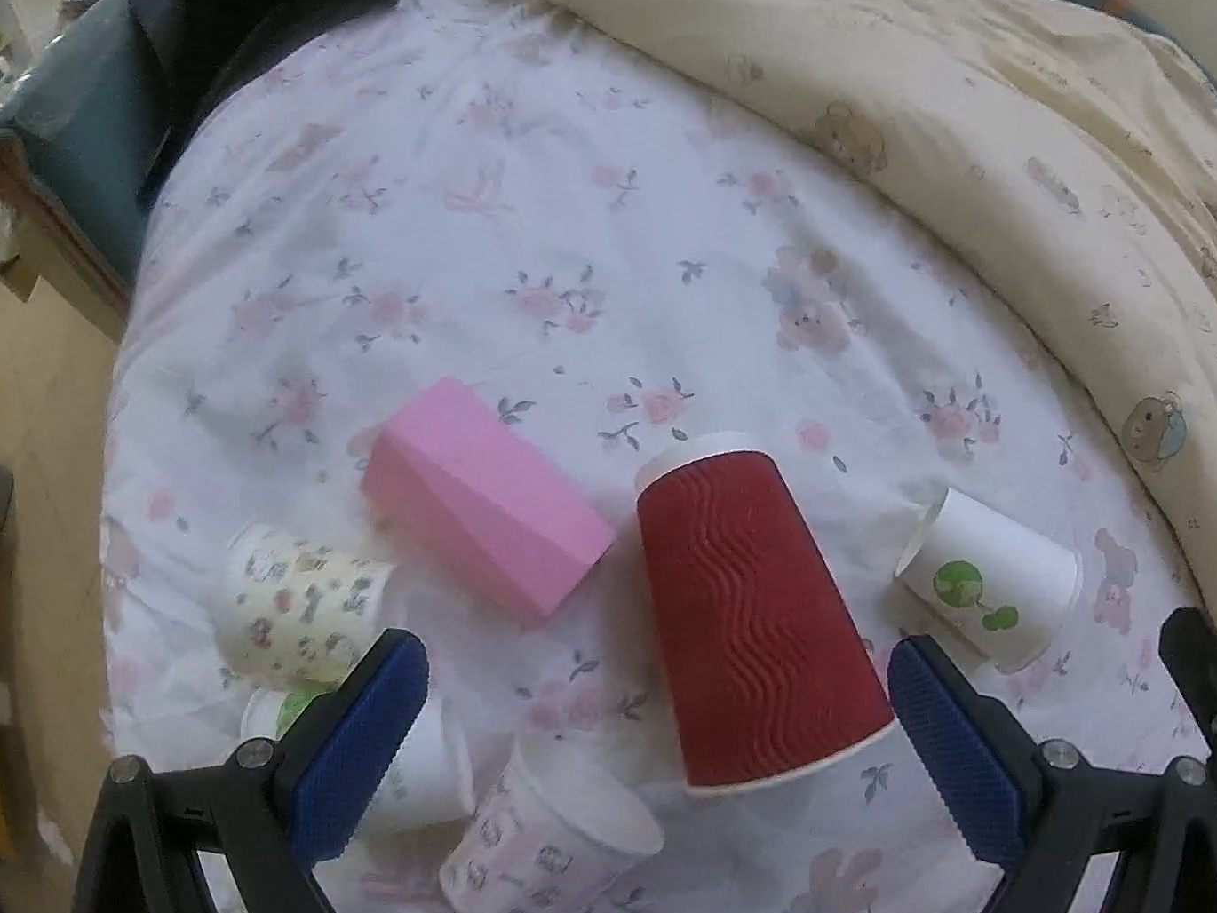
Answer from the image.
Input: Let's figure out how wide the red ribbed cup located at (x=774, y=681) is.
Output: 6.8cm
